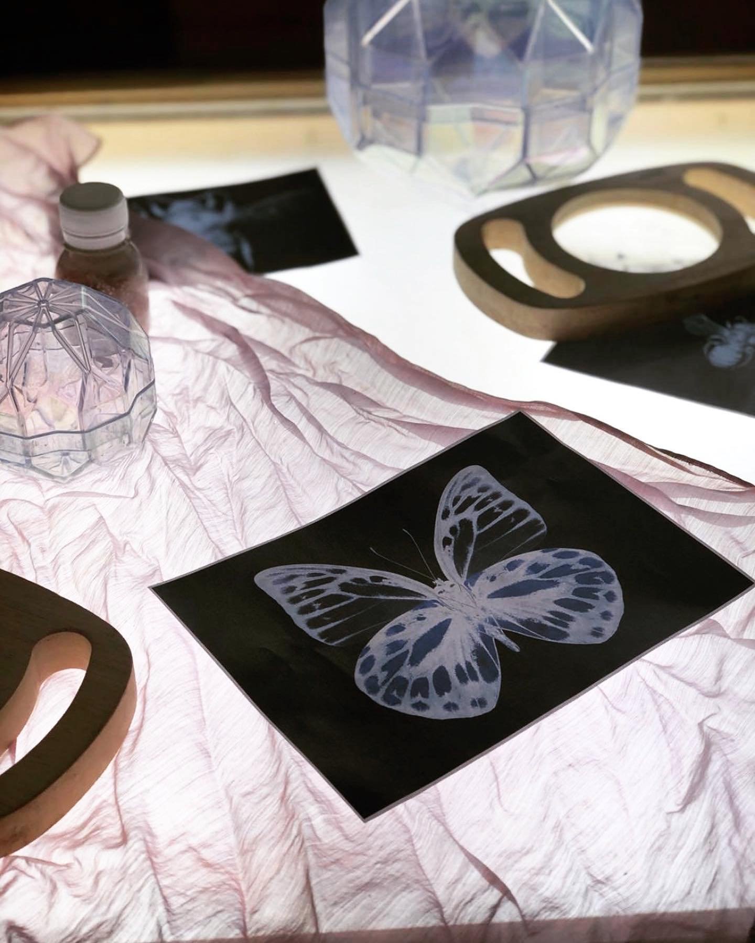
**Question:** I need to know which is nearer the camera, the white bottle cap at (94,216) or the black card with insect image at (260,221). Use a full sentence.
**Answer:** Of the white bottle cap at (94,216) and the black card with insect image at (260,221), the camera is closer to the white bottle cap.

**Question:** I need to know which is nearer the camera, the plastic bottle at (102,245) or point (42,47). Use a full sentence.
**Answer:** Of the plastic bottle at (102,245) and point (42,47), the camera is closer to the plastic bottle at (102,245).

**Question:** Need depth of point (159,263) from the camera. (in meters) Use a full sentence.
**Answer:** The distance between the lens and point (159,263) is 1.028 meters.

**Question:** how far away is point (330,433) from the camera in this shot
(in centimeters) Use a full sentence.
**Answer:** Looking through the camera, point (330,433) is about 91.4 centimeters away.

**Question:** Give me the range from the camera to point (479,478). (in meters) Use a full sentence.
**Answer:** Relative to the camera, point (479,478) sits at a depth of 0.881 meters.

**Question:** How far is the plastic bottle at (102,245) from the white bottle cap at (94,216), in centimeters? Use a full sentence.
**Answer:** Between the plastic bottle at (102,245) and the white bottle cap at (94,216), the distance is 2.2 centimeters.

